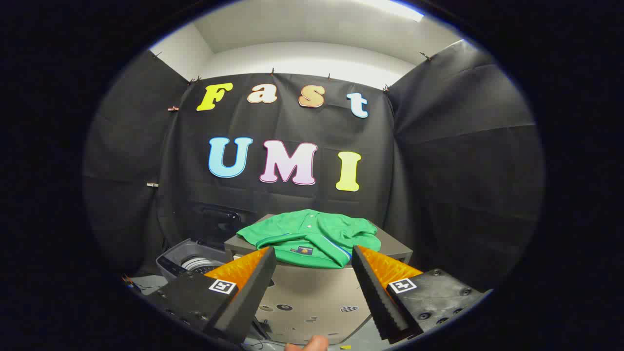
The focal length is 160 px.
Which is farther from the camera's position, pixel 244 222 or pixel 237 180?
pixel 237 180

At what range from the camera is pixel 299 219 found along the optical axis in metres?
0.446

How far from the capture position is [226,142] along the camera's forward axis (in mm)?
935

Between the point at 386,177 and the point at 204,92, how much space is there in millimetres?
1706

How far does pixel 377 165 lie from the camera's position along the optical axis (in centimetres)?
111.1

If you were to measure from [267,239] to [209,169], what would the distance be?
2.914 ft

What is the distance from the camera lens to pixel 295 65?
1.029 metres

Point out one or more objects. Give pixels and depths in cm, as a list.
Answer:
- bench (395, 249): 29.1 cm
- crumpled green polo shirt (312, 238): 33.6 cm
- open-topped washing machine (192, 261): 47.0 cm

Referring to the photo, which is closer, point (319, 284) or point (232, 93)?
point (319, 284)

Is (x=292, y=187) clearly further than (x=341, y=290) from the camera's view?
Yes

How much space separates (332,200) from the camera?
1.062 metres

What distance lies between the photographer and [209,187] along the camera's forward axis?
89.5 centimetres

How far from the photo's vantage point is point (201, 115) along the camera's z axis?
0.896 metres

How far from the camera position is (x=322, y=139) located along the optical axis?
1072mm

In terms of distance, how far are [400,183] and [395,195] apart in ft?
0.346

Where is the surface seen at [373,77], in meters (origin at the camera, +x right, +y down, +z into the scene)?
(0.544, -1.132, 1.122)

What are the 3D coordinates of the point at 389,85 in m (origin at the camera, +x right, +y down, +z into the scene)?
(0.704, -1.053, 1.126)

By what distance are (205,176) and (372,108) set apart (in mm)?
1398
